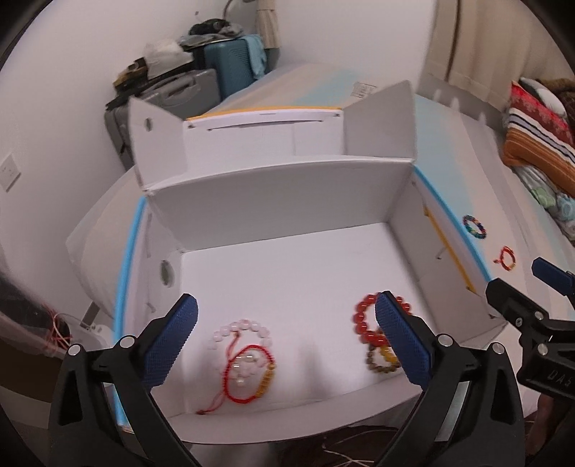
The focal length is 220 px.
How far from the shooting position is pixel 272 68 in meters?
1.070

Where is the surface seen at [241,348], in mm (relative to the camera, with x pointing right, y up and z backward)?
(-51, -126, -222)

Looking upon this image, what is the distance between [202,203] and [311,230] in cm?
15.6

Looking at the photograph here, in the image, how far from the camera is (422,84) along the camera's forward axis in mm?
807

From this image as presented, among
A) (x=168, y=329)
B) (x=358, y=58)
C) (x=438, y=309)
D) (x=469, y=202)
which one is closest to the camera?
(x=168, y=329)

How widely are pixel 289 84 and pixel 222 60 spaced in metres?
0.317

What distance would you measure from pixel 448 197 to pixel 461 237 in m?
0.291

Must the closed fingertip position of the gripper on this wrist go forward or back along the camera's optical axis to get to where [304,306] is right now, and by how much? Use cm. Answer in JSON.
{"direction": "forward", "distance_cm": 12.5}

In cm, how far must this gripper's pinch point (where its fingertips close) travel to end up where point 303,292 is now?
14.3

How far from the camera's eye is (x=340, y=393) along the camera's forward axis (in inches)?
7.53

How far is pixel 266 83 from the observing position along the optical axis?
74.5 cm

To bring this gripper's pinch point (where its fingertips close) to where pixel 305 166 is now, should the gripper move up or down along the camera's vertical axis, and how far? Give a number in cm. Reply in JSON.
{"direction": "up", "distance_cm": 11.0}

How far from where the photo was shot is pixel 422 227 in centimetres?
25.4

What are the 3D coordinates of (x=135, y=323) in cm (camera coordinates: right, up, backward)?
(-12.5, -7.2, -14.2)

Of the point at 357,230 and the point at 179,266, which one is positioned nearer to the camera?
the point at 179,266

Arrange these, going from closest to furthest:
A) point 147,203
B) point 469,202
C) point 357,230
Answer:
point 147,203 → point 357,230 → point 469,202

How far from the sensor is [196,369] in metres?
0.205

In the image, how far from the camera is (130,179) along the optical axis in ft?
1.341

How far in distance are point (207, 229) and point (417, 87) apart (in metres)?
1.277

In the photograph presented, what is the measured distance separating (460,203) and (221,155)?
0.539m

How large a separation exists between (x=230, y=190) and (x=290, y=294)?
14.2cm

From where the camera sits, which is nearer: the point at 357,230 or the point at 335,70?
the point at 357,230

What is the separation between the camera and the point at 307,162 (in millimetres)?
227

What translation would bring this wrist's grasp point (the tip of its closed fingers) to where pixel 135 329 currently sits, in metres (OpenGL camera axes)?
(-0.124, -0.042, -0.008)

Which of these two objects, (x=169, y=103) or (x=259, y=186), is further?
(x=169, y=103)

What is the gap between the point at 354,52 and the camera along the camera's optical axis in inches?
32.67

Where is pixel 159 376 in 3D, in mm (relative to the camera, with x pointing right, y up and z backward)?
(-49, -54, -62)
